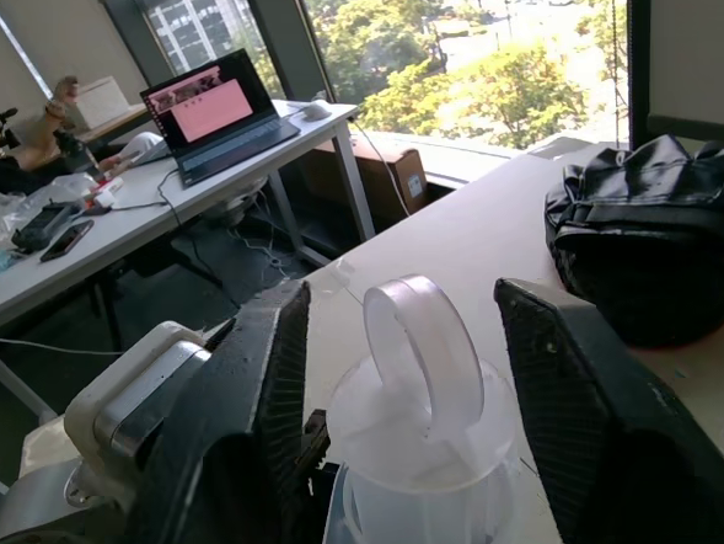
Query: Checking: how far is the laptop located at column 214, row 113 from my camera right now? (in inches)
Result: 41.8 in
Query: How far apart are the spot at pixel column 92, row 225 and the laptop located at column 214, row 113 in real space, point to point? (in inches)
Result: 13.7 in
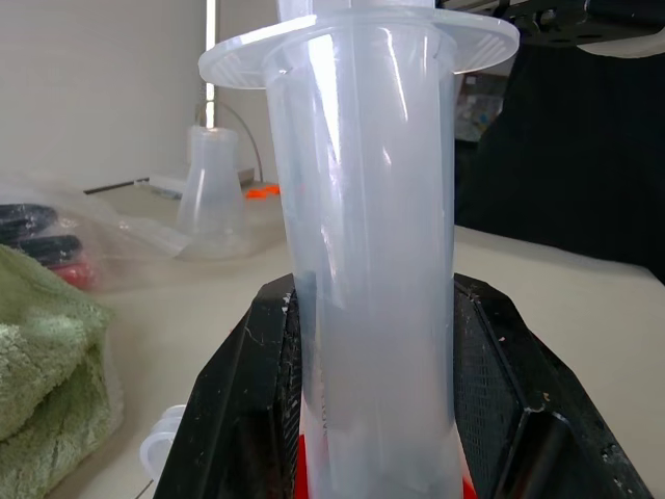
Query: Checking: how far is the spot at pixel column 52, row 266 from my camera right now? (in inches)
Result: 12.8 in
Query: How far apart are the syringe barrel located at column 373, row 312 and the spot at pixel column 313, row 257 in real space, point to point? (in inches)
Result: 0.6 in
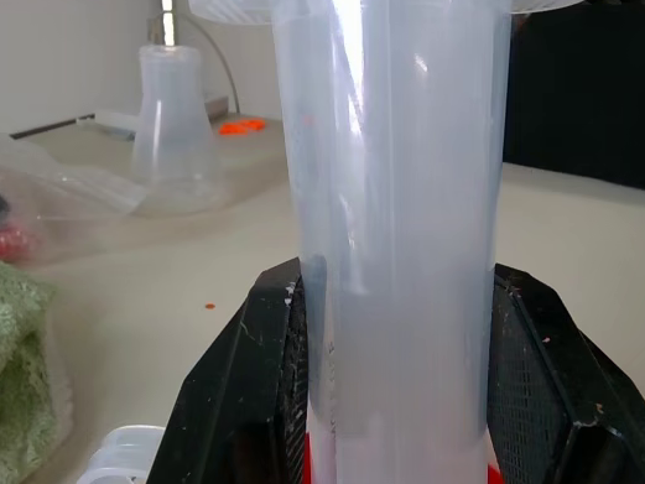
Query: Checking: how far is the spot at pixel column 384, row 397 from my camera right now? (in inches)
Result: 3.2 in
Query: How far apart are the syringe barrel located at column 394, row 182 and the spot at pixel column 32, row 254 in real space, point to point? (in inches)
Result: 13.5 in
